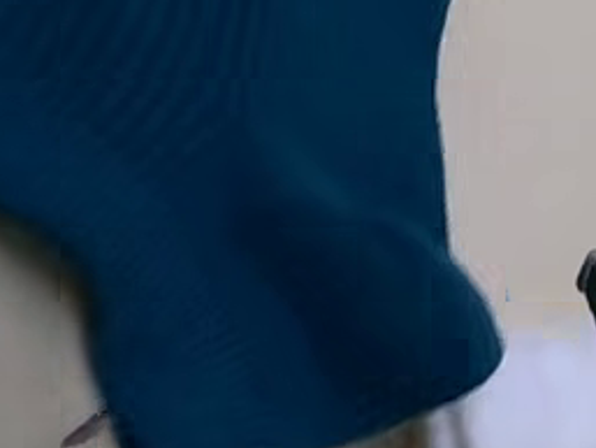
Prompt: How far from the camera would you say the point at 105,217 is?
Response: 12 centimeters

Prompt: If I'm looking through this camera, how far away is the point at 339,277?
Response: 13 centimeters

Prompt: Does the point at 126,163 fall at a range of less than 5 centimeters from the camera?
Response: No

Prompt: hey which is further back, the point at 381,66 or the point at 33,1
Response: The point at 381,66

